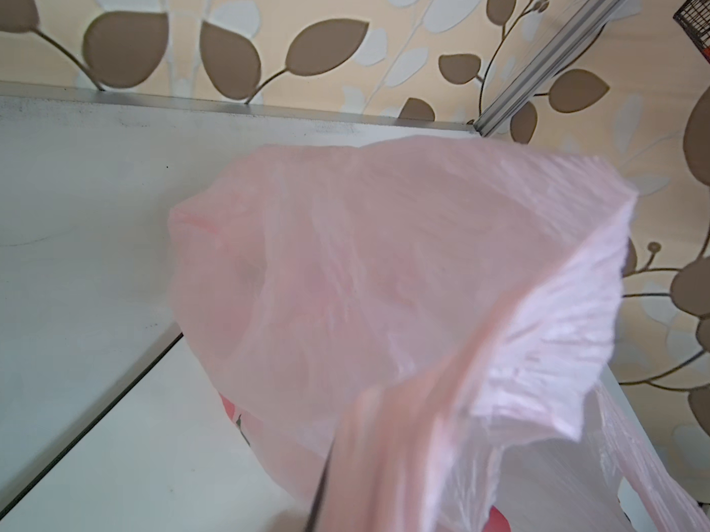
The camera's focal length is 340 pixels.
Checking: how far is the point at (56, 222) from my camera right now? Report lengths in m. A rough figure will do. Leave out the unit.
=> 0.29
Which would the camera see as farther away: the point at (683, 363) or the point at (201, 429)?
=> point at (683, 363)
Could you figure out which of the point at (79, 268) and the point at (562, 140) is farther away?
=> point at (562, 140)
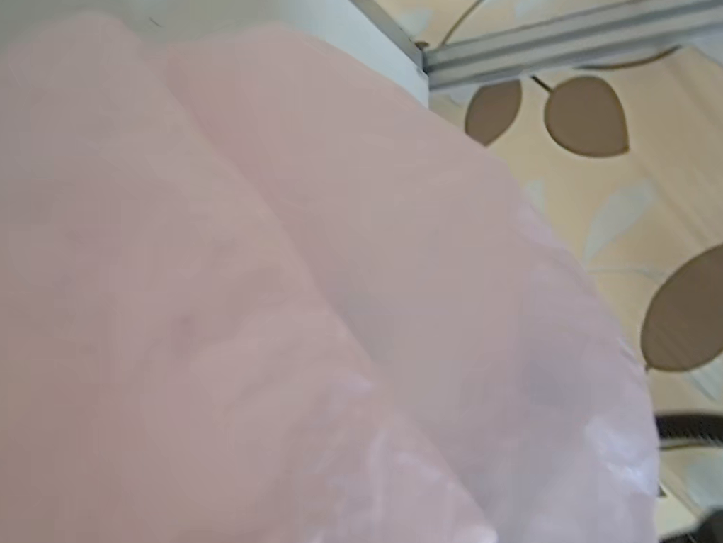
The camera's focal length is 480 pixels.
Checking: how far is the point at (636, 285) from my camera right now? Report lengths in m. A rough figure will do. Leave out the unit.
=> 0.49
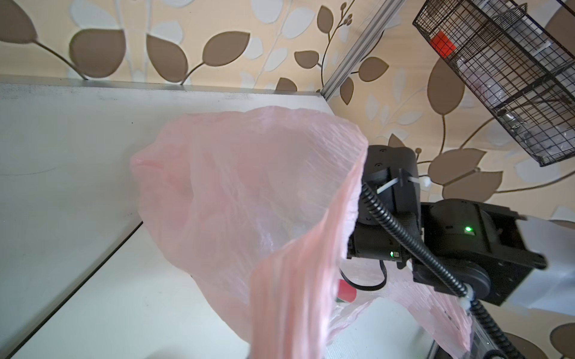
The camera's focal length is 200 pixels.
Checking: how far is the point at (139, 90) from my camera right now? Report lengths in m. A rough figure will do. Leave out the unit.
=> 0.38
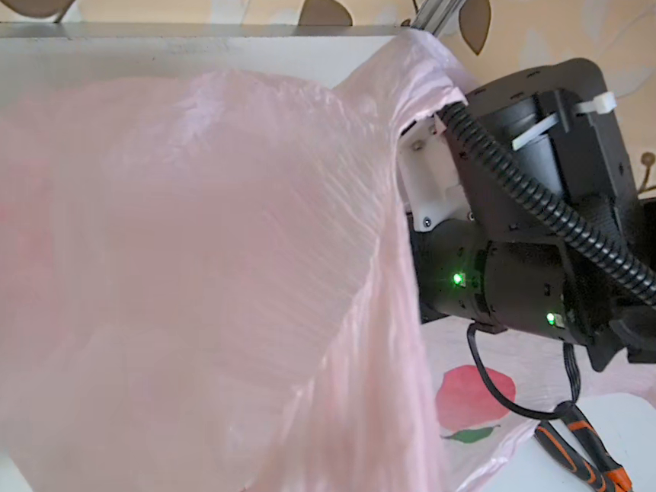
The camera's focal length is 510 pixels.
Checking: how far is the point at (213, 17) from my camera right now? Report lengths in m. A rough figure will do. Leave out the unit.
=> 0.58
